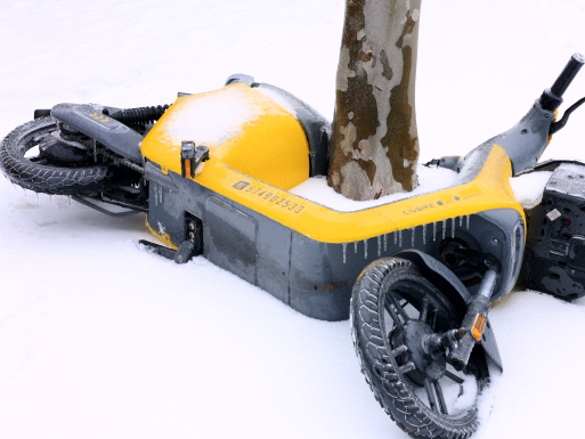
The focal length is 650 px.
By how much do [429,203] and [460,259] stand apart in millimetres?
341

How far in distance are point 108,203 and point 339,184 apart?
155 centimetres

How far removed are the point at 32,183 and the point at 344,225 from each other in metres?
2.05

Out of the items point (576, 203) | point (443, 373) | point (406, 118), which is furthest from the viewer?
point (406, 118)

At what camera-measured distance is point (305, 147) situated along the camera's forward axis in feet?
13.9

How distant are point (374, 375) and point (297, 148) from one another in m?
2.00

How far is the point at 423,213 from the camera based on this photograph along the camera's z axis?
3.21m

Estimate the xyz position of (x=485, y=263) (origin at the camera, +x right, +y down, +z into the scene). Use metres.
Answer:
(0.97, 0.22, 3.24)

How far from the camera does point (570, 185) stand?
135 inches

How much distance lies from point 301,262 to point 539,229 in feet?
4.35

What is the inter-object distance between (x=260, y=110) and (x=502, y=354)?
207cm

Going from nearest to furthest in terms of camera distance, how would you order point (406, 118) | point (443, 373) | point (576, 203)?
point (443, 373) < point (576, 203) < point (406, 118)

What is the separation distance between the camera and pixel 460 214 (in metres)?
3.26

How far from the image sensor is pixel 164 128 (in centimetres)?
401

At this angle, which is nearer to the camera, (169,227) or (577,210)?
(577,210)

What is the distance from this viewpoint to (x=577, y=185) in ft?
11.2

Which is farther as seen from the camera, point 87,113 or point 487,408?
point 87,113

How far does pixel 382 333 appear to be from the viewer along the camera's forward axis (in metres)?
2.55

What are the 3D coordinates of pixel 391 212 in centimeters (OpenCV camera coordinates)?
(49, -3, 320)

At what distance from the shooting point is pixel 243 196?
134 inches

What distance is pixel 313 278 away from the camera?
3229 mm

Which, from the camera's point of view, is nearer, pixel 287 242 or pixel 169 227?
pixel 287 242

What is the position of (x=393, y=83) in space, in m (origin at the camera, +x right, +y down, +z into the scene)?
(0.60, -0.80, 3.82)
